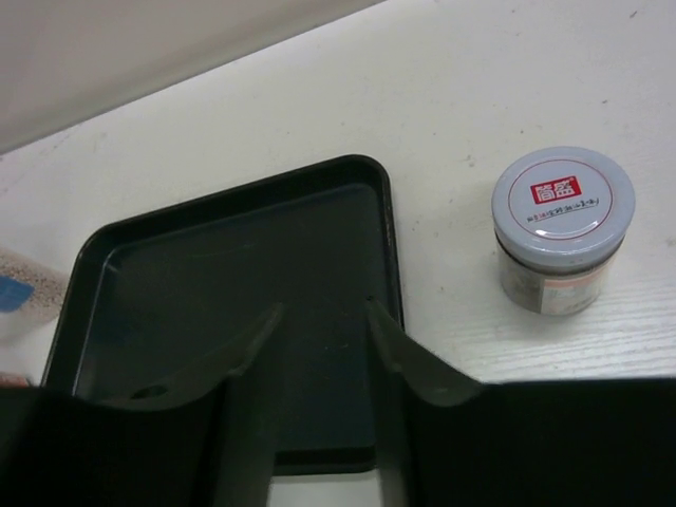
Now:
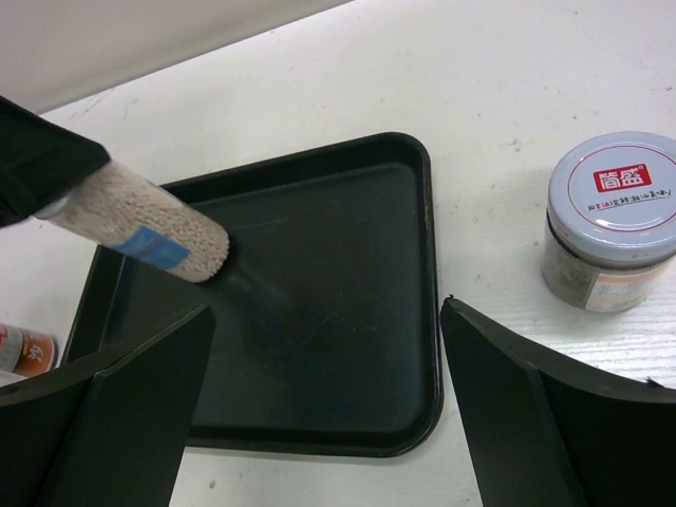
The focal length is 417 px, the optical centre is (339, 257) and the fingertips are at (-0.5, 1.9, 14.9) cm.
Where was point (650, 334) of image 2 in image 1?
[602, 333]
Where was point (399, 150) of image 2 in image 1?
[361, 171]
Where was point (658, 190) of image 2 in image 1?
[588, 199]
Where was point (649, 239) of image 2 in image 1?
[581, 245]
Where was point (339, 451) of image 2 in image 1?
[317, 470]
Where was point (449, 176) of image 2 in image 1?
[410, 194]
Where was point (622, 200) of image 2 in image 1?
[556, 210]
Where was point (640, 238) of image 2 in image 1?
[574, 245]
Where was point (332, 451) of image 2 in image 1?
[310, 470]
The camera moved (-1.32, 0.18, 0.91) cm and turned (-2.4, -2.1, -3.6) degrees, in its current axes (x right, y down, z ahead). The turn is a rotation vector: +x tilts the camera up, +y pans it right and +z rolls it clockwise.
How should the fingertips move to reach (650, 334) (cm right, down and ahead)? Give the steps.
Match in image 1: (602, 333)
Lens distortion: small
Without the rotation = (602, 333) rotated by (2.4, 2.1, 3.6) degrees = (617, 334)
Parallax in x = 617 - 650 = -33 px
Pixels from centre = 617 - 339 = 278 px
Depth = (focal length * move right - pixels from centre * move ahead) / parallax = (417 * (-1.32) - 278 * 0.91) / (-33) = (-550.44 - 252.98) / (-33) = -803.42 / (-33) = 24.3 cm
Right of the camera ~ 18.4 cm
Down from the camera ~ 4.6 cm
Offset = (right, down, depth) - fingertips = (18.4, 4.6, 24.3) - (-0.5, 1.9, 14.9) = (18.9, 2.7, 9.4) cm
Between the fingers? no
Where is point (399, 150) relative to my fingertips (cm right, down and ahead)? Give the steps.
Match in image 1: (361, 171)
Lens distortion: small, but the parallax is too slight for a reliable depth
Depth ~ 34.1 cm
Right of the camera = (x - centre x) * depth / focal length = (399 - 339) * 34.1 / 417 = 4.9 cm
Down from the camera = (y - centre y) * depth / focal length = (150 - 257) * 34.1 / 417 = -8.7 cm
Offset = (right, down, depth) - fingertips = (4.9, -8.7, 34.1) - (-0.5, 1.9, 14.9) = (5.4, -10.6, 19.2) cm
Between the fingers? no
